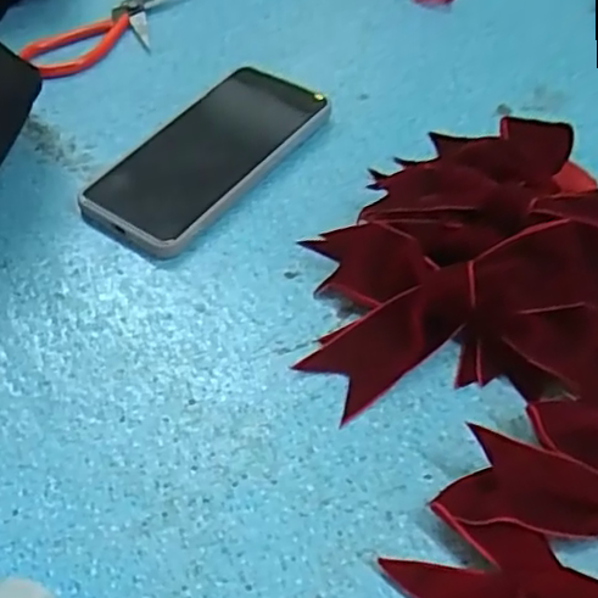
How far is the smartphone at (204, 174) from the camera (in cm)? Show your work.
Edge pixels: (113, 236), (285, 80)
Real size across the view ≈ 14.6 cm
Size in the image = √((285 - 113)² + (236 - 80)²) = 232 px
Focal length ≈ 750 px
Depth = focal length · real size / size in the image = 750 · 14.6 / 232 = 47.2 cm
